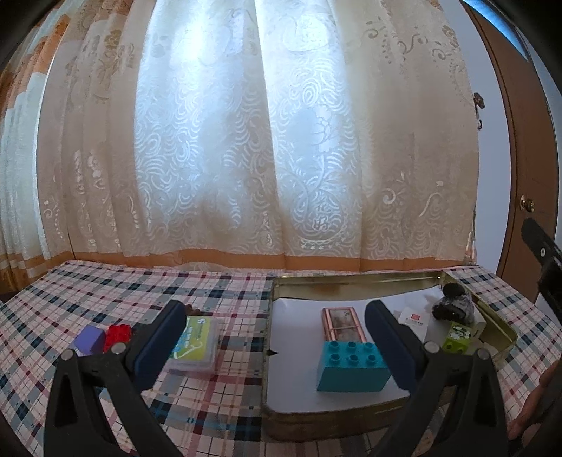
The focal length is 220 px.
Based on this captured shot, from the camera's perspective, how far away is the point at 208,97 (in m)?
0.321

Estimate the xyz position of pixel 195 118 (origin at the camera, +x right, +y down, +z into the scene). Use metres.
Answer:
(-0.155, -0.237, 0.349)

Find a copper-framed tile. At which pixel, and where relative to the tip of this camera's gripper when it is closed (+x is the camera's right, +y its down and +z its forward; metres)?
(342, 321), offset (0.079, 0.059, 0.097)

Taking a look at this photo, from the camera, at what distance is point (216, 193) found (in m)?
0.376

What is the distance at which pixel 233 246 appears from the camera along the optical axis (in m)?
0.400

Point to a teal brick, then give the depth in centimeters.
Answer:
(351, 365), 14.2 centimeters

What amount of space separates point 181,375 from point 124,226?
1.150ft

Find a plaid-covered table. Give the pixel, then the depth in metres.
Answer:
(105, 291), 0.302 metres

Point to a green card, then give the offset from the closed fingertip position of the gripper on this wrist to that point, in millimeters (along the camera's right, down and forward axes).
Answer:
[195, 342], offset (-82, 71, 62)

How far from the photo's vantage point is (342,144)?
1.027 feet

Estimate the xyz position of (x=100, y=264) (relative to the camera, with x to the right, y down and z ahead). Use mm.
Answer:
(-432, 61, 402)

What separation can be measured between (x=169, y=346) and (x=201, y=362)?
11.5 centimetres

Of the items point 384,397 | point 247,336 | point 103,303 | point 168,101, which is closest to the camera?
point 384,397

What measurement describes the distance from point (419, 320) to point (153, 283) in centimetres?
42.9

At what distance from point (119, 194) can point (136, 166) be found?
77 millimetres

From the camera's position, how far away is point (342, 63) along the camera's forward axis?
0.262m

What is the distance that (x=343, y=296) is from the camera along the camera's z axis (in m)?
0.290

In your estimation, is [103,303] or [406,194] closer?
[103,303]

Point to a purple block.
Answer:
[90,339]

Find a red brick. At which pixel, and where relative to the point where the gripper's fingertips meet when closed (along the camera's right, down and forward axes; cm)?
[117, 334], offset (-18.6, 7.6, 5.6)

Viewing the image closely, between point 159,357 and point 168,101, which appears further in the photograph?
point 168,101

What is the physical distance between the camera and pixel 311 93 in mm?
286

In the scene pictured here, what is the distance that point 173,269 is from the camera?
1.310 ft
